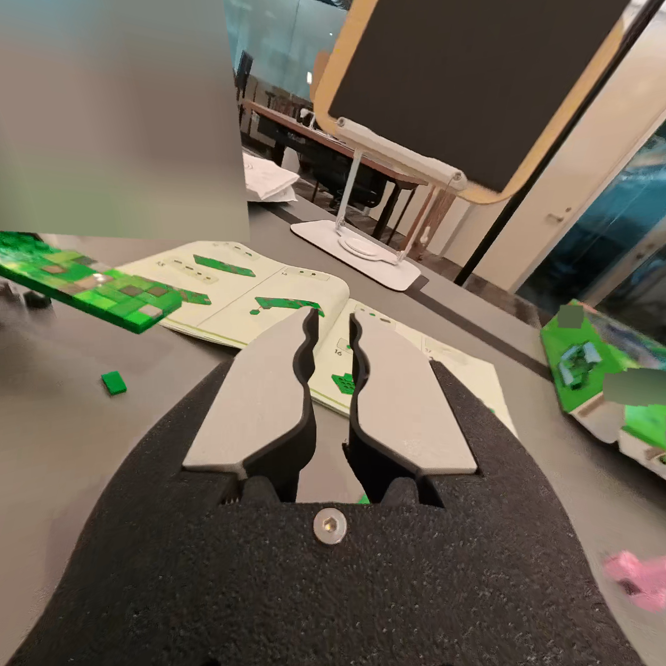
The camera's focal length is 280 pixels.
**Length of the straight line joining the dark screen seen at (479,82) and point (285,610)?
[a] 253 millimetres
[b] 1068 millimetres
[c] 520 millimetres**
[c] 520 millimetres

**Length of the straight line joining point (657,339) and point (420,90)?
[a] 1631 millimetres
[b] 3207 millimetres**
[b] 3207 millimetres

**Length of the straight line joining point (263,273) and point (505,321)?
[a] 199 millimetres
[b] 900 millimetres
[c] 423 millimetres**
[c] 423 millimetres

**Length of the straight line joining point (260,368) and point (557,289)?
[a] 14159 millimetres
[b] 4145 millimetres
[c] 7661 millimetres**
[b] 4145 millimetres

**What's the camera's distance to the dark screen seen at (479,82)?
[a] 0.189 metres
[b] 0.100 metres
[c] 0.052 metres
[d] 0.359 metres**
[d] 0.359 metres

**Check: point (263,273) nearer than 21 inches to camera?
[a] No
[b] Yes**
[b] Yes

